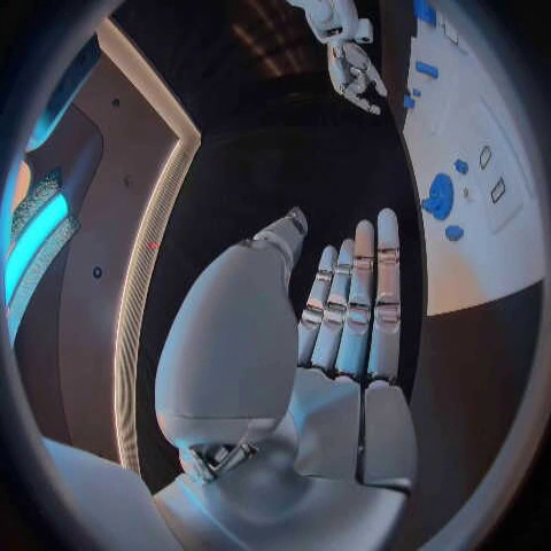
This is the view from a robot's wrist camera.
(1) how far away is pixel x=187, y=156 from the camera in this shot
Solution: Its depth is about 1475 millimeters.
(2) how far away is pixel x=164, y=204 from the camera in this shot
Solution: Its depth is about 1248 millimeters.
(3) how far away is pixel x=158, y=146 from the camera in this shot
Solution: Its depth is about 1158 millimeters.
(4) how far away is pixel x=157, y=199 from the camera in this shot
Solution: Its depth is about 1214 millimeters.
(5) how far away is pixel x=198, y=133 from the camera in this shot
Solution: Its depth is about 1599 millimeters.
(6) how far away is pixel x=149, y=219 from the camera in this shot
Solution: Its depth is about 1143 millimeters.
